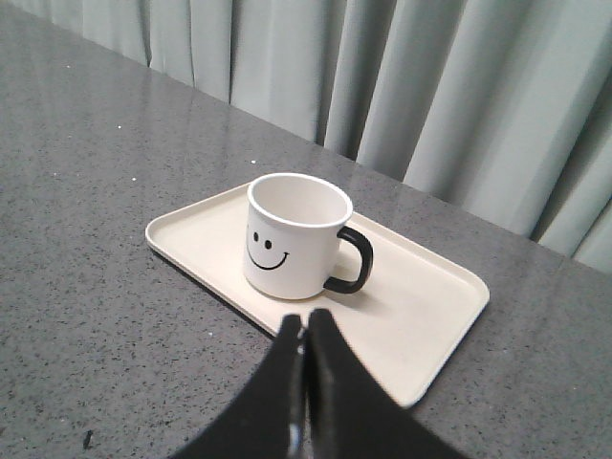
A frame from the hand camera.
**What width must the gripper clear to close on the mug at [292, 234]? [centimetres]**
10.0 cm.

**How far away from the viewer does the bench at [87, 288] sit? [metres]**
0.402 m.

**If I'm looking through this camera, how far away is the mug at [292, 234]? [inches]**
15.0 in.

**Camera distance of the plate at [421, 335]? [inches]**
16.6 in.

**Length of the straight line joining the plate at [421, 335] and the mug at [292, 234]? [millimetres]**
152 mm.

